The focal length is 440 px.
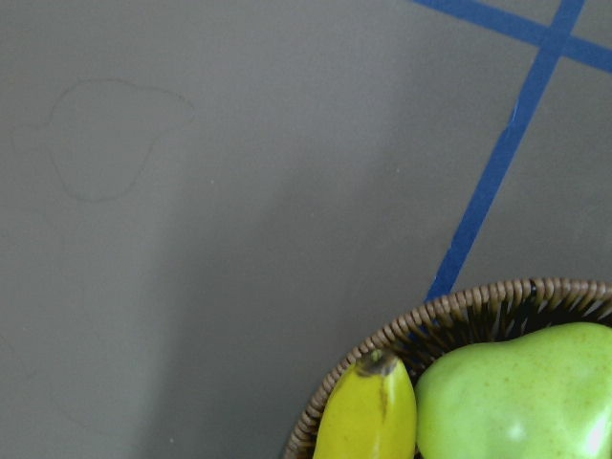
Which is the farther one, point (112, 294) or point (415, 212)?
point (112, 294)

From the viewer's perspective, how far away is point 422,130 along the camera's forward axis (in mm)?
220

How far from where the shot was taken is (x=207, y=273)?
241mm

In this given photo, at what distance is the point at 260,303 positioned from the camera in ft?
0.783

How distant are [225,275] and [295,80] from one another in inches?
4.31

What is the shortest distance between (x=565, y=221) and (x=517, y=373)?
0.298 ft

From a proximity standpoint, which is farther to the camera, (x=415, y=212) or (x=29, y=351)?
(x=29, y=351)

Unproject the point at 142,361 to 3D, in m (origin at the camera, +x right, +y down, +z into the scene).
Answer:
(-0.093, 0.076, 0.251)

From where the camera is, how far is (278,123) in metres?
0.229

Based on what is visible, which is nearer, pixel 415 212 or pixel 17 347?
pixel 415 212

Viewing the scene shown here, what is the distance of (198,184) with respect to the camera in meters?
0.237

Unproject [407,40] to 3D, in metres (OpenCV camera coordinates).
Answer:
(0.050, -0.092, 0.217)

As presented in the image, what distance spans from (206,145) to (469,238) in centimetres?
14.4

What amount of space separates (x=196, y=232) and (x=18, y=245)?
0.108 m

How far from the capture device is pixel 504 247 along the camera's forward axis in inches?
8.65

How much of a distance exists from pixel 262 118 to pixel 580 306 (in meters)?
0.170

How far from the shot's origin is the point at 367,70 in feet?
0.725

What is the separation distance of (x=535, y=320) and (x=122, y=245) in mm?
212

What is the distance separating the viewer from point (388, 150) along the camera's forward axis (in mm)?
223

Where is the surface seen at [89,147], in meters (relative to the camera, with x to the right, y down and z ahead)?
(-0.120, -0.044, 0.243)

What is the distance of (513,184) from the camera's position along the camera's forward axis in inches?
8.53
